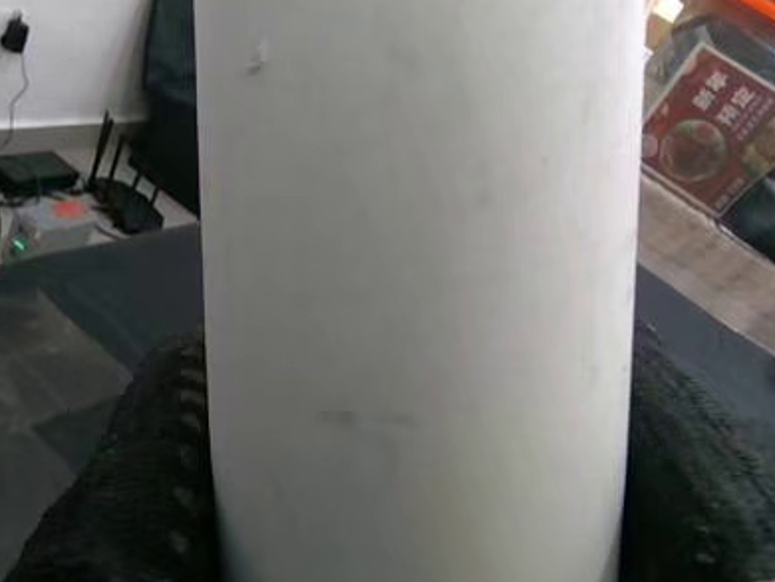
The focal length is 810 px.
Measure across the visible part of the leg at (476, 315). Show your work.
Physical size ≈ 3.4 cm
Edges: (205, 315), (632, 315)
Size in the image = 632 − 205 = 427 px
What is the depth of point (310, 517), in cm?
5.9
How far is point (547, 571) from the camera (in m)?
0.06
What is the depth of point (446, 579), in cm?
5.8
